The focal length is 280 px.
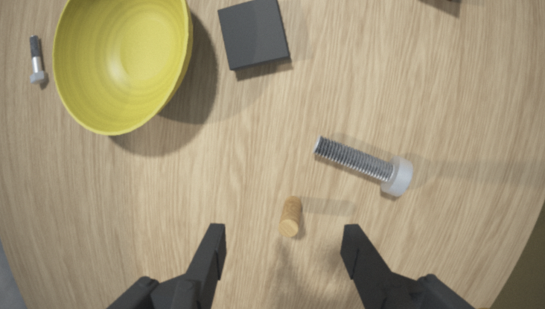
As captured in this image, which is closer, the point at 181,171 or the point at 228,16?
the point at 228,16

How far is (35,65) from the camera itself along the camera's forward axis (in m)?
0.287

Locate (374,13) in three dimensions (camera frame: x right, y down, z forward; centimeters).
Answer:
(10.2, -13.9, 23.9)

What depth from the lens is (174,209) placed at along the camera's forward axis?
32.3 centimetres

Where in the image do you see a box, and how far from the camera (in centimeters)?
[254, 33], 24.0 centimeters

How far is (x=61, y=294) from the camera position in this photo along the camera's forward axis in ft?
1.425

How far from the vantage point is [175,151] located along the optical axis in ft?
0.998

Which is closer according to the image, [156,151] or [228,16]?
[228,16]

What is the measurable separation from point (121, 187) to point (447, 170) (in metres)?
0.398

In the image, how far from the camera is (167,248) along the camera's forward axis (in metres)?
0.341

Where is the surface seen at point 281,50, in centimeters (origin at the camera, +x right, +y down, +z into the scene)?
(0.9, -9.5, 24.1)

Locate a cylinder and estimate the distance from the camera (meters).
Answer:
[290,217], 0.247 meters

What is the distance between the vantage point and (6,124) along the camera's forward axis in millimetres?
348

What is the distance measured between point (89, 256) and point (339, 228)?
402 mm

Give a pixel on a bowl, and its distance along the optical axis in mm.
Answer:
[121,50], 280 mm

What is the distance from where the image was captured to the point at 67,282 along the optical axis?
0.415 meters

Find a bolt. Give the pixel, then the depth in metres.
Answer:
(367, 164), 0.250 metres

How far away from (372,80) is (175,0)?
212 millimetres

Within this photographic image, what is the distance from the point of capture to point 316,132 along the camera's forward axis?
277mm

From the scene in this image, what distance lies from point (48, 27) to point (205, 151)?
1.055ft
